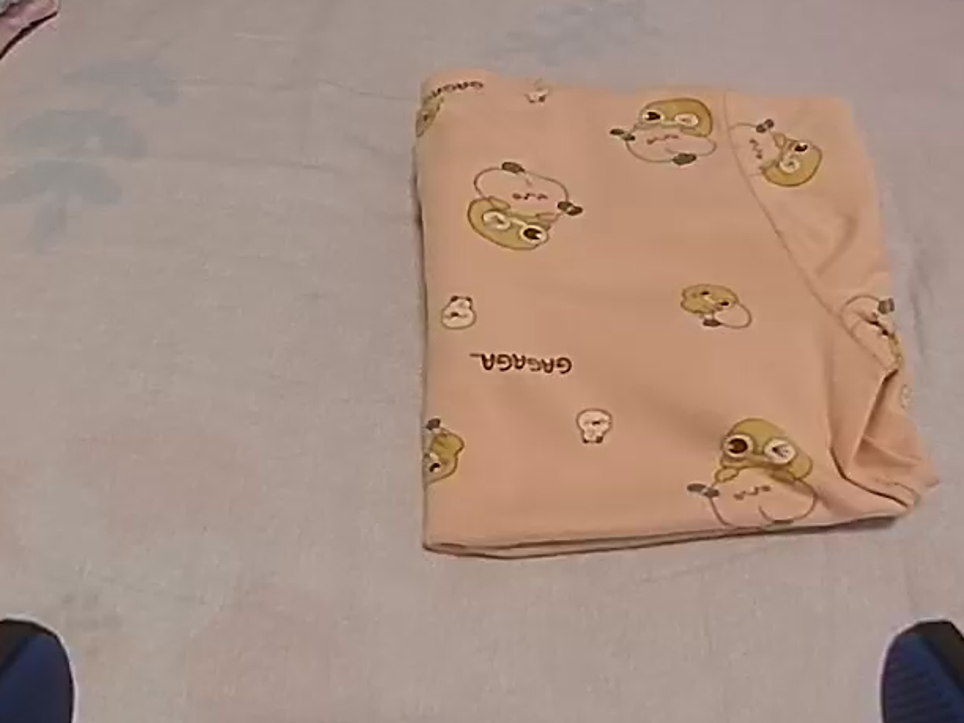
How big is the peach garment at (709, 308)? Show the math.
Actual size ≈ 17.3 cm
Edge pixels: (425, 315), (892, 305)
Apparent size = √((892 - 425)² + (315 - 305)²) = 467 px
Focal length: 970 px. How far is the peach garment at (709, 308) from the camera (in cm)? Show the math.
Distance = focal length · actual size / apparent size = 970 · 17.3 / 467 = 35.9 cm
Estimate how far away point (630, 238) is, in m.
0.37
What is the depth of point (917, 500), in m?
0.31
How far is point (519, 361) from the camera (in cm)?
33.7
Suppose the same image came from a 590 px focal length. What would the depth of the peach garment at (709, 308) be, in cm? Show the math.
Distance = focal length · actual size / apparent size = 590 · 17.3 / 467 = 21.9 cm
